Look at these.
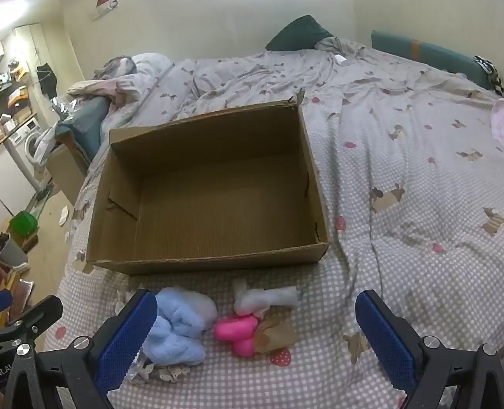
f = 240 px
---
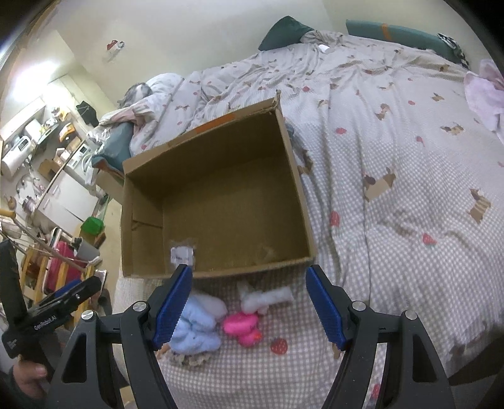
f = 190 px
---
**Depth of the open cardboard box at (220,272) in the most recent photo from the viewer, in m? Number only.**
0.207

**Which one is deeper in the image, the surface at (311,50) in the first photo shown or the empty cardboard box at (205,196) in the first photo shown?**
surface at (311,50) in the first photo shown

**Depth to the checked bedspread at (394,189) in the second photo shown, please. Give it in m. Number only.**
0.231

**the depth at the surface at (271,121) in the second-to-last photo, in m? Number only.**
0.312

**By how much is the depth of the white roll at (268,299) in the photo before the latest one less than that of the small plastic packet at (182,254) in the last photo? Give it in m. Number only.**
0.105

